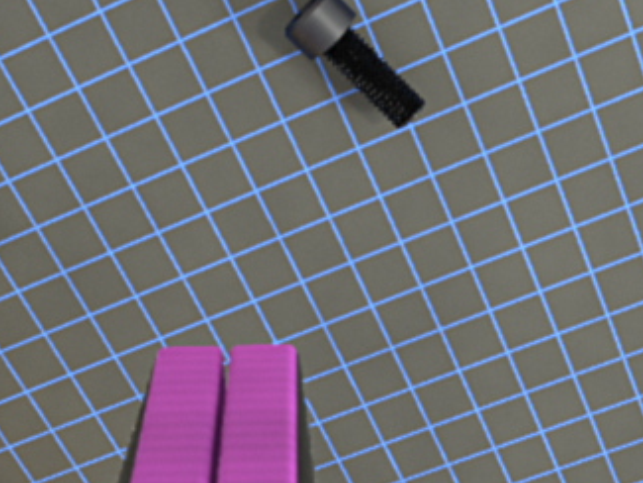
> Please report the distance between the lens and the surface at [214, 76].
About 20.0 cm.
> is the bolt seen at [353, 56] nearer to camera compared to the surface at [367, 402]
Yes.
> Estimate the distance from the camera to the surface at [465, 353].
About 23.5 cm.
